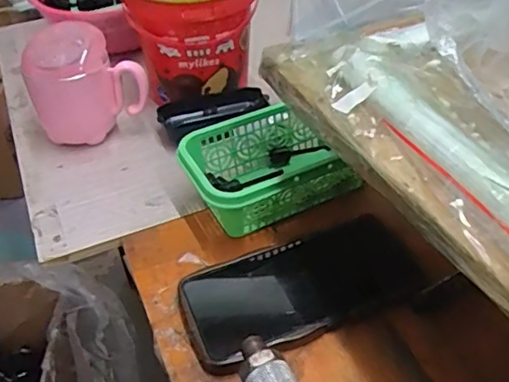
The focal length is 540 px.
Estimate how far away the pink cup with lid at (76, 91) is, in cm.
52.3
